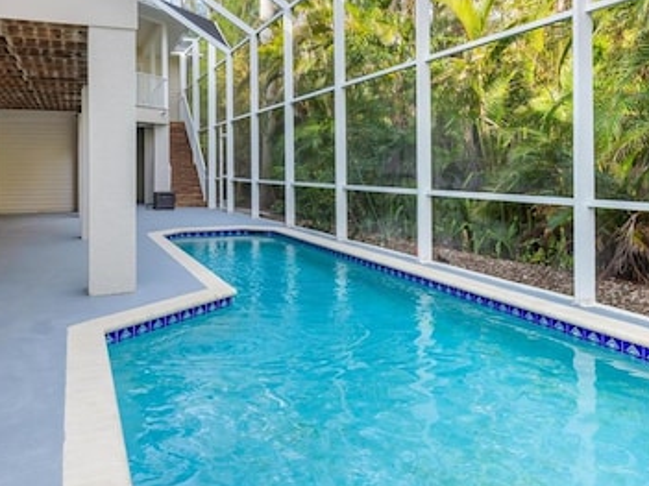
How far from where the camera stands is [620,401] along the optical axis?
4.36 metres

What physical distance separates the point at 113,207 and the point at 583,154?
4.29 meters

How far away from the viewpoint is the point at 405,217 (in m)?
9.09

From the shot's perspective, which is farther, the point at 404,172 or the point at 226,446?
the point at 404,172

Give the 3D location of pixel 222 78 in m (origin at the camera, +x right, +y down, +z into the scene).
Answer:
(-2.78, -4.50, 17.34)

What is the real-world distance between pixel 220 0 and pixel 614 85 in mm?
15999

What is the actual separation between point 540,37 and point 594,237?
2.12 m

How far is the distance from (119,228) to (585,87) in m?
4.43

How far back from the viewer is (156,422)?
4.05m

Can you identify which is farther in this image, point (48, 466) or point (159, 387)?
point (159, 387)

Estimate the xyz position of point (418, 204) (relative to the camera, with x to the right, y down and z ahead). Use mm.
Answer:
(1226, -520, 8525)

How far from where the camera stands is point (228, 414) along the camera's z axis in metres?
4.15

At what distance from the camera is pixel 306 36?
12.0 m

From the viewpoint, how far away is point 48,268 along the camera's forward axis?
7.65m

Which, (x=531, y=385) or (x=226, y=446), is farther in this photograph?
(x=531, y=385)

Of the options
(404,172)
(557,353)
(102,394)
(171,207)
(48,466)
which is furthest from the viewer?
(171,207)

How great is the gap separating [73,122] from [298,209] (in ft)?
26.2

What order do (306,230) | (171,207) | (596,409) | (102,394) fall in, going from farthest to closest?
(171,207), (306,230), (596,409), (102,394)

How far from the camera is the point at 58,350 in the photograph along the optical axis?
173 inches

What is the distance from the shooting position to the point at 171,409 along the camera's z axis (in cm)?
423

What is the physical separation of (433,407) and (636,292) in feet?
8.37

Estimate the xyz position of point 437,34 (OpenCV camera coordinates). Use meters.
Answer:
(1.43, -2.65, 8.08)

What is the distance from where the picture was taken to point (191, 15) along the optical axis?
17039mm
